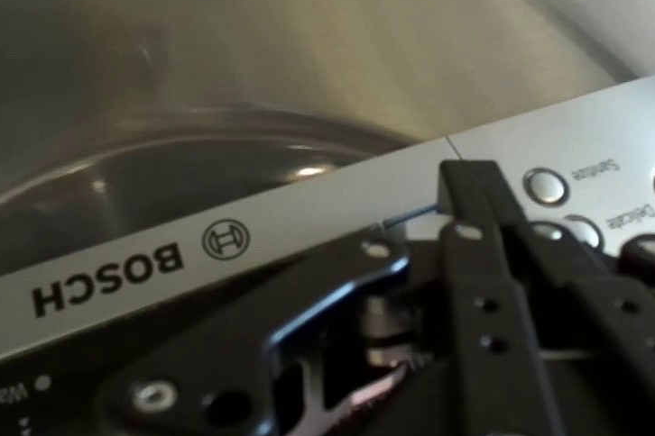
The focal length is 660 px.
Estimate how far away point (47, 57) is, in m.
0.225
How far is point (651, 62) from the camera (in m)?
0.246
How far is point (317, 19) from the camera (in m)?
0.249
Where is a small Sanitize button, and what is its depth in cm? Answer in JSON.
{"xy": [545, 186], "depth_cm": 18.2}
